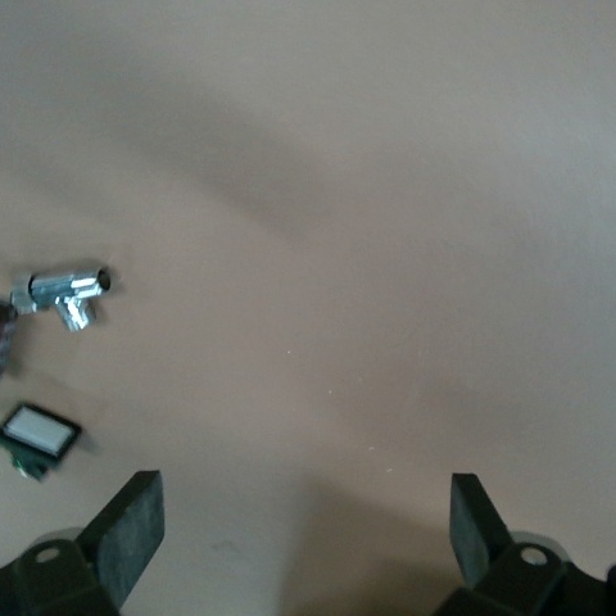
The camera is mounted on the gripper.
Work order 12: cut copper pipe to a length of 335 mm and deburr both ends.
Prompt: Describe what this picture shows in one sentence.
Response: Two dark gripper fingers reach over a plain, light beige-grey surface, with a shiny metal fitting and a small dark-framed object with a pale face at the left.

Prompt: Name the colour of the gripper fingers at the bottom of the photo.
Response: Black or dark grey

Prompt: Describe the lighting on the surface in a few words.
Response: Dim and uneven, with soft shadows

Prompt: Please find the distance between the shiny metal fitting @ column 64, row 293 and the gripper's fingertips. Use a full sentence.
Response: Right now, the shiny metal fitting @ column 64, row 293 is 230 mm from the gripper tips.

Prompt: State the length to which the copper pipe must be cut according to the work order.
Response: The copper pipe must be cut to 335 mm.

